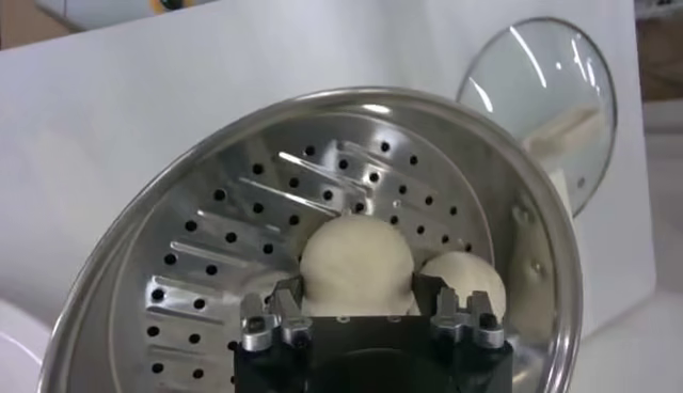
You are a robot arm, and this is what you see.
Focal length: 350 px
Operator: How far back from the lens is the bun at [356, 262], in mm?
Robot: Around 219 mm.
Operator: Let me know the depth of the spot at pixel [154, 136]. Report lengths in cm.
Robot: Somewhere near 32.6 cm.
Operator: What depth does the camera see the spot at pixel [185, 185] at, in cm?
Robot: I'd say 20.2 cm.
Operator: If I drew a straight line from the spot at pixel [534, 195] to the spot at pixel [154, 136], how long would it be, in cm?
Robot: Estimated: 32.1 cm.
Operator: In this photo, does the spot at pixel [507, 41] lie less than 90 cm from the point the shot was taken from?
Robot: yep
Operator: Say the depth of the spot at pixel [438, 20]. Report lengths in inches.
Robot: About 16.0 in.
